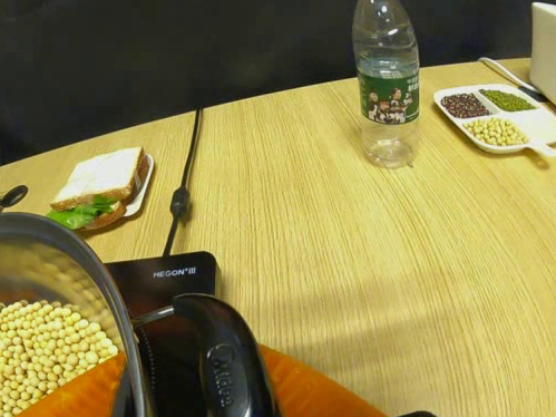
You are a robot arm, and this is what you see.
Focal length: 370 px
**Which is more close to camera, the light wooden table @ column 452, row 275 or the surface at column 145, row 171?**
the light wooden table @ column 452, row 275

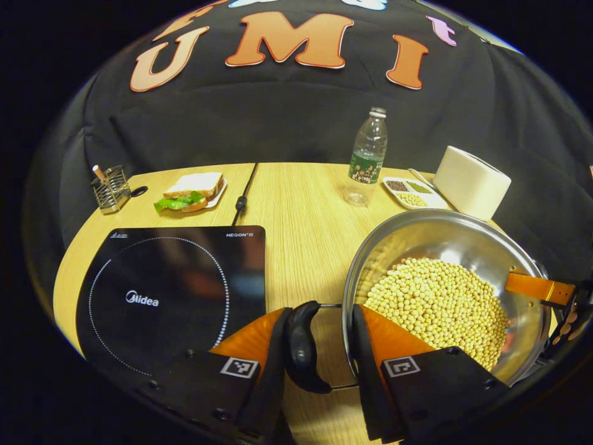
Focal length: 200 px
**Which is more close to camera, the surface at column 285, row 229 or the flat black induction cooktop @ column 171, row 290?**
the flat black induction cooktop @ column 171, row 290

